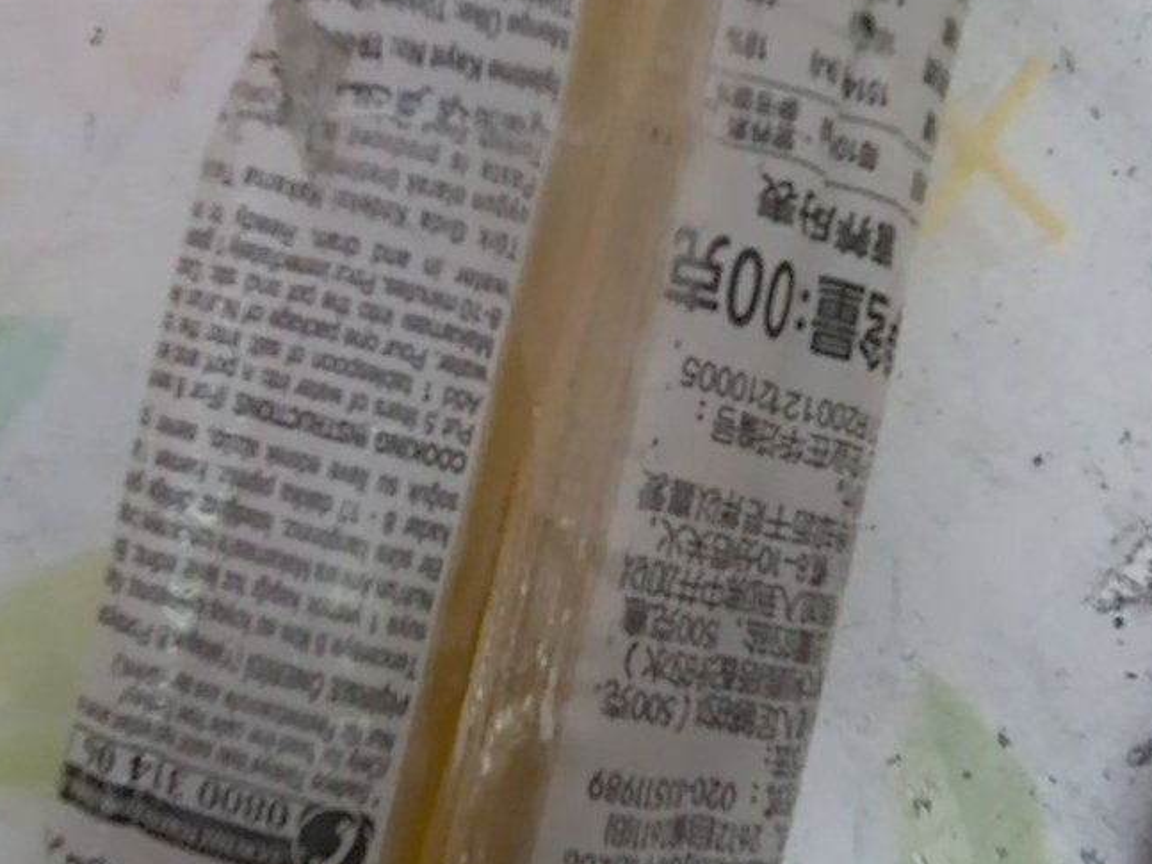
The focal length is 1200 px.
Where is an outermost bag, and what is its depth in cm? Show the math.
Position in the image: (583, 301)
Opposite edges: (141, 407), (845, 577)
Span in the image = √((845 − 141)² + (577 − 407)²) = 724 px
True span ≈ 7.5 cm
Distance = focal length × true span ÷ span in the image = 1200 × 7.5 ÷ 724 = 12.4 cm
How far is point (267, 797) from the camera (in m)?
0.114
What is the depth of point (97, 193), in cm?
14.0
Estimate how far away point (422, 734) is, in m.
0.116
